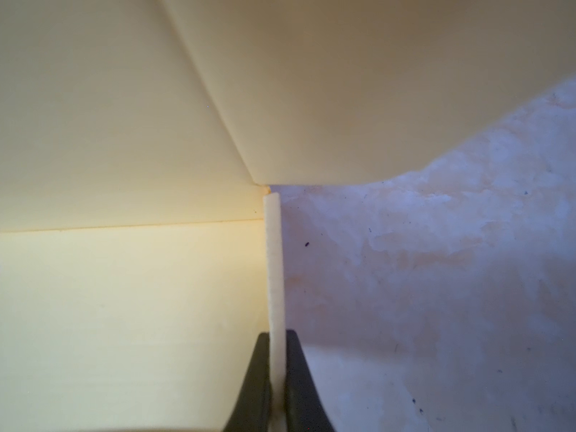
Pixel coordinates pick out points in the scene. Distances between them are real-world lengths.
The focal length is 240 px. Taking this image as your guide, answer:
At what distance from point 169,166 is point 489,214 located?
216 millimetres

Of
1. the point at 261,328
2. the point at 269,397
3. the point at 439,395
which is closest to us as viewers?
the point at 269,397

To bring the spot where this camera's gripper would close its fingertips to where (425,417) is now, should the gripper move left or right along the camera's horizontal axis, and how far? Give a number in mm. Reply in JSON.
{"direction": "right", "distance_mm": 87}

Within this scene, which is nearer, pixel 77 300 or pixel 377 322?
pixel 77 300

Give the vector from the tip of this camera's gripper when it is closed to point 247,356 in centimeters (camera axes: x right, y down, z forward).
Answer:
(-1.3, 1.4, 2.0)

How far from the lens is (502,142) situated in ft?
0.668

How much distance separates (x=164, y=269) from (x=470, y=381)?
0.625 feet

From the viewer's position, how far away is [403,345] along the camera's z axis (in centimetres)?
16.3

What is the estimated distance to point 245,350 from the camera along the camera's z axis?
0.380 ft

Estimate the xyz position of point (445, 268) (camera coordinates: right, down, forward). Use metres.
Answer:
(0.109, 0.034, 0.176)

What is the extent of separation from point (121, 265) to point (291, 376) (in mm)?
115

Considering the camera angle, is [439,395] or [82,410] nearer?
[82,410]

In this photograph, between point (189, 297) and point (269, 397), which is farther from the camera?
point (189, 297)

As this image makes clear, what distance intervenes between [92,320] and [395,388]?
7.10 inches

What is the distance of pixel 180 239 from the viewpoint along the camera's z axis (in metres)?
0.130

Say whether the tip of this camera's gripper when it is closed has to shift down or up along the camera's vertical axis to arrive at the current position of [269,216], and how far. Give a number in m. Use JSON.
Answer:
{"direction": "up", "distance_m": 0.048}

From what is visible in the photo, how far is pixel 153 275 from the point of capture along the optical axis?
0.129 metres

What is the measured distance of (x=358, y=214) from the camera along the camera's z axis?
19.4 centimetres

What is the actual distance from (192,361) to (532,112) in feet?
0.991

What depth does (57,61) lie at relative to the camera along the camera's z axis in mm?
38

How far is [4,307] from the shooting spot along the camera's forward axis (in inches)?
5.13

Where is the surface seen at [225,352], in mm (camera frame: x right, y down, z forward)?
(-30, 62, 116)

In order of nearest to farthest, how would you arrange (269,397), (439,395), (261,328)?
(269,397) → (261,328) → (439,395)

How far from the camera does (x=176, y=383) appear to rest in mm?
115

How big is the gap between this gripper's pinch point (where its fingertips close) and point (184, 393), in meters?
0.056

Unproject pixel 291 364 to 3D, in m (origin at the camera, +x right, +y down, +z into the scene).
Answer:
(0.001, 0.041, 0.072)

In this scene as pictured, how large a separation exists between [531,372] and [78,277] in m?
0.270
